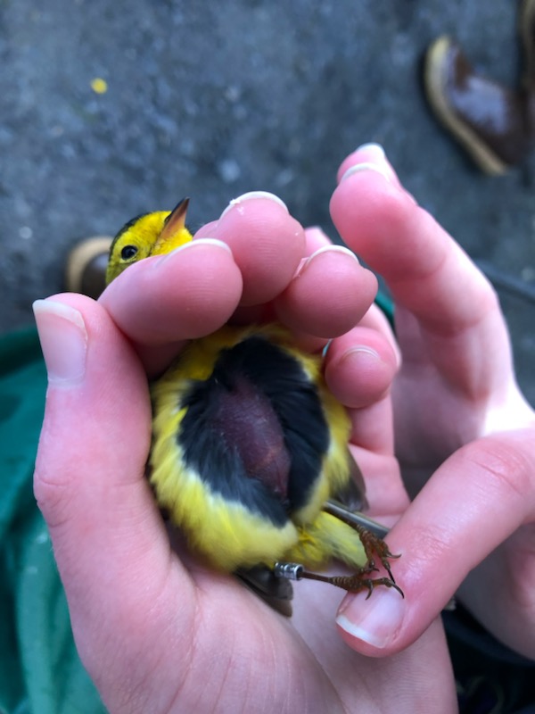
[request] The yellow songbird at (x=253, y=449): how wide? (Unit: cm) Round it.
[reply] About 4 cm.
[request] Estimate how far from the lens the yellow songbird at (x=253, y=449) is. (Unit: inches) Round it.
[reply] About 7 in.
